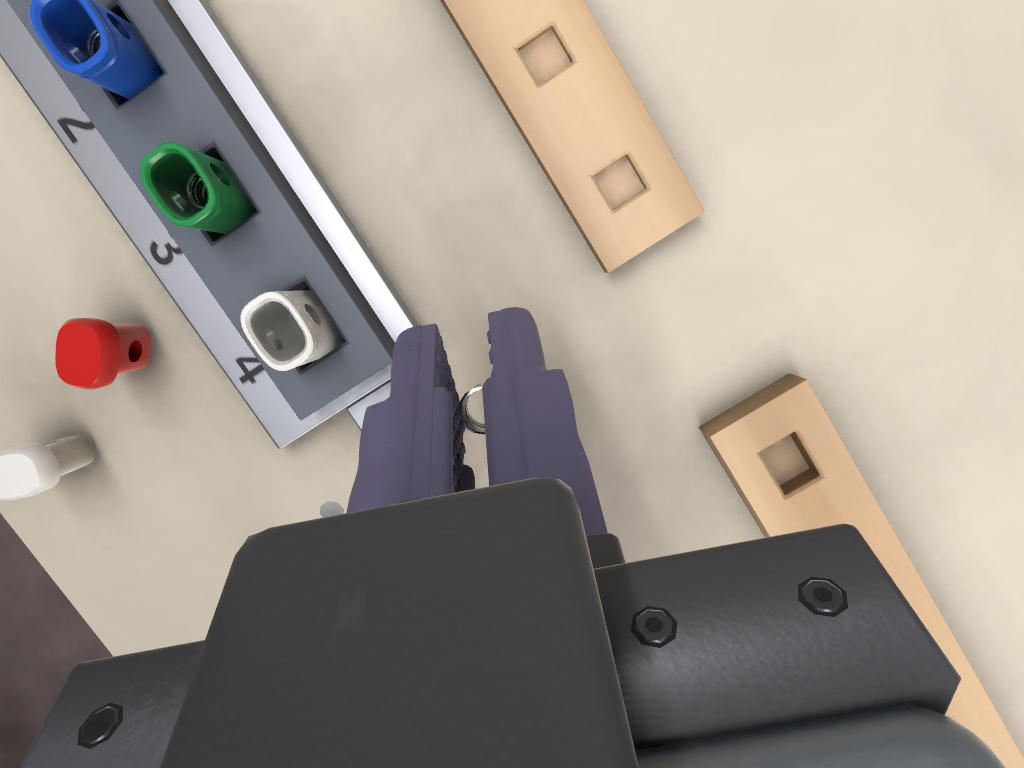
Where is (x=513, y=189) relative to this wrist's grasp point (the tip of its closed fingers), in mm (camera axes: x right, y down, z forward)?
(10, -67, 74)

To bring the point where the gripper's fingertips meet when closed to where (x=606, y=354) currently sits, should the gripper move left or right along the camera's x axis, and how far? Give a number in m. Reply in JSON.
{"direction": "right", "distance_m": 0.046}

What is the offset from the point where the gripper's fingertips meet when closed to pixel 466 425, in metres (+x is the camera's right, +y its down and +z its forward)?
(-0.002, 0.015, -0.002)

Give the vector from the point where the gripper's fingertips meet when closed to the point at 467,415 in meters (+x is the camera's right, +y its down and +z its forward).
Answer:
(-0.002, 0.014, 0.010)

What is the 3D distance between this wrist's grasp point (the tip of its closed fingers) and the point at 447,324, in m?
0.086

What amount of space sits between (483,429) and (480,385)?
1.2 centimetres

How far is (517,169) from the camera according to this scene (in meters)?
0.231

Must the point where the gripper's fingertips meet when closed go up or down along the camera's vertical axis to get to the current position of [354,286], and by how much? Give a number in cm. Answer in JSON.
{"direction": "up", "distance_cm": 3.0}

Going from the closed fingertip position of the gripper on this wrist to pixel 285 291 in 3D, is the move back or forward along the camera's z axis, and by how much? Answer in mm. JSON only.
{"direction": "forward", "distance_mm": 45}

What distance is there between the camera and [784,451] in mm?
239

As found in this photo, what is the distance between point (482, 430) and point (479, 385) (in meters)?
0.012

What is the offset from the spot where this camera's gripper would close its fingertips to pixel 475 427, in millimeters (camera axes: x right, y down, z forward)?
(0, 16, 4)

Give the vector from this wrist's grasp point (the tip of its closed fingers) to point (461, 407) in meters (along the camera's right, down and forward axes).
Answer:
(-0.003, 0.011, -0.002)

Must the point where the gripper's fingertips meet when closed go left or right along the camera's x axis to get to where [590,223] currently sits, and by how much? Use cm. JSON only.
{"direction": "right", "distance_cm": 3.8}

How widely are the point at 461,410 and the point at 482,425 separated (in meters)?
0.013

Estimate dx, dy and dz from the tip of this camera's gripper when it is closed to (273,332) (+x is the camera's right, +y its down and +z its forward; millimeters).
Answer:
(-70, -12, 51)

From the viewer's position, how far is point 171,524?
25.6cm

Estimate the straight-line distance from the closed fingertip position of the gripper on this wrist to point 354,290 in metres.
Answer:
0.085

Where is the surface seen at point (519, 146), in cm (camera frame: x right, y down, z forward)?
(0.3, -8.7, 22.9)

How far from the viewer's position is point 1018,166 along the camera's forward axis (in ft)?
0.744
